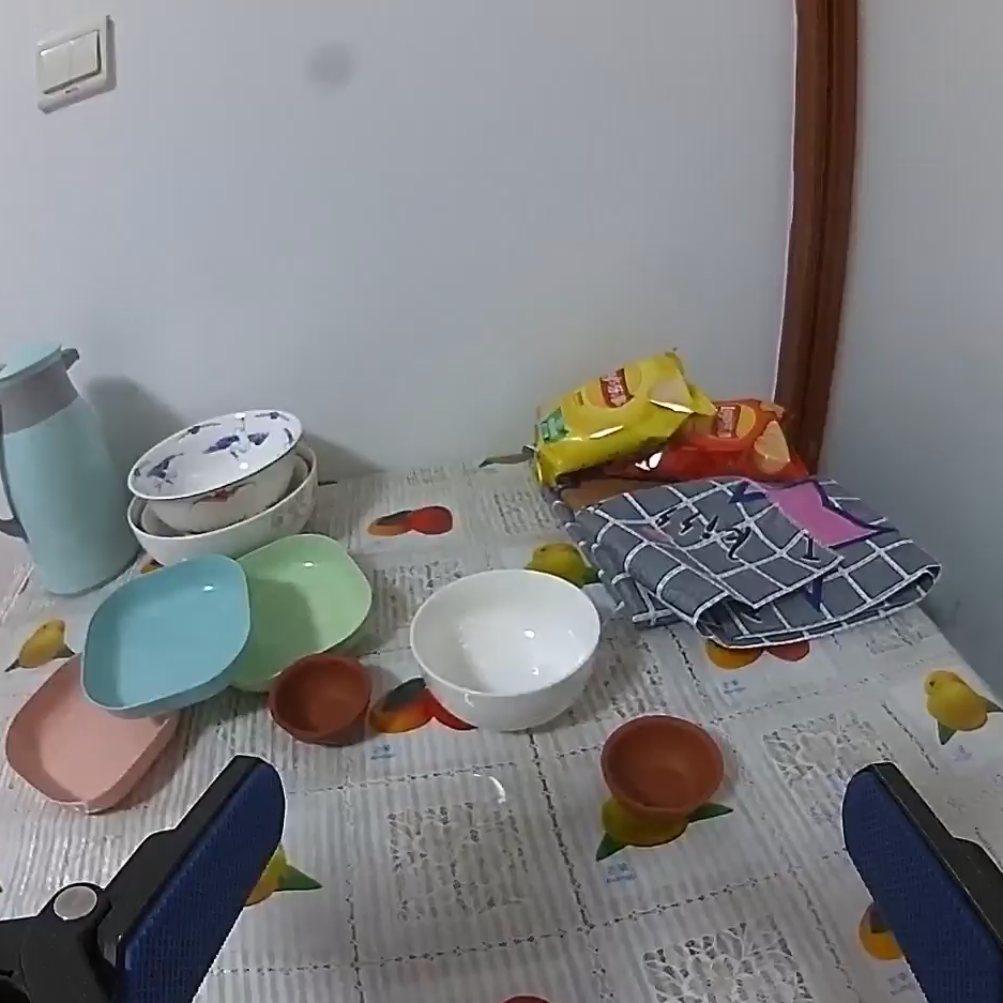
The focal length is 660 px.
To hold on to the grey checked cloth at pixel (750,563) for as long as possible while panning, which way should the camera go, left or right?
right
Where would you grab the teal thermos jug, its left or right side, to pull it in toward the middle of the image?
right
